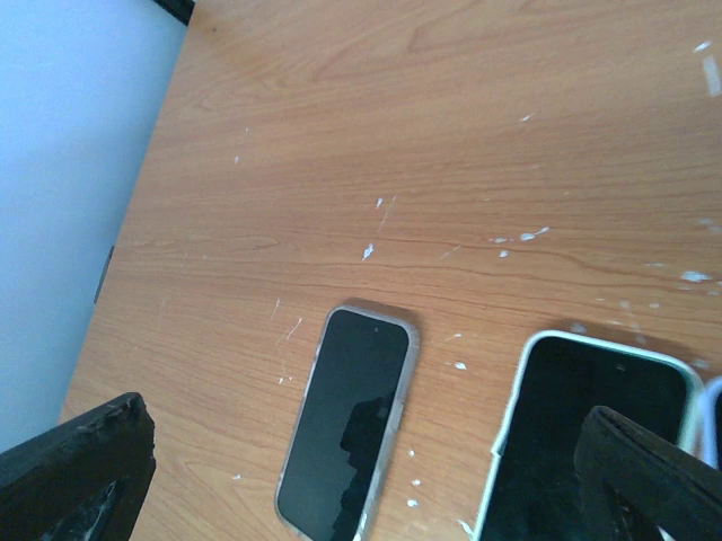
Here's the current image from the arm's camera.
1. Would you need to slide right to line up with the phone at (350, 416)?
no
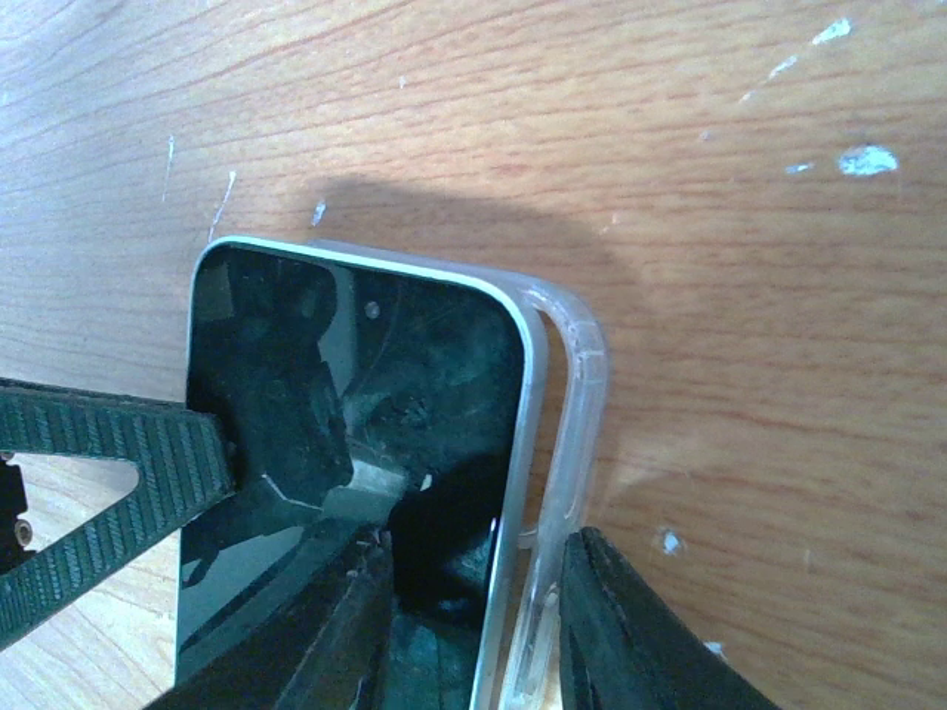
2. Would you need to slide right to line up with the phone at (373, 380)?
no
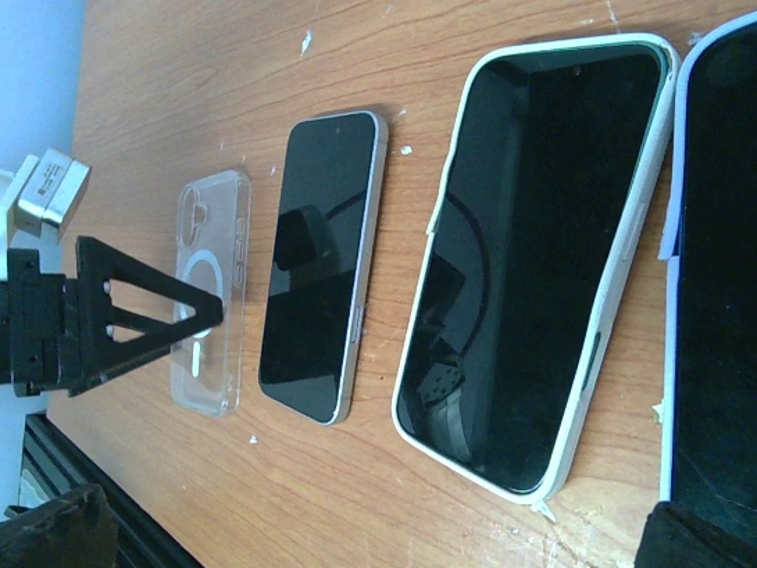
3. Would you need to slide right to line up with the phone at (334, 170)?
no
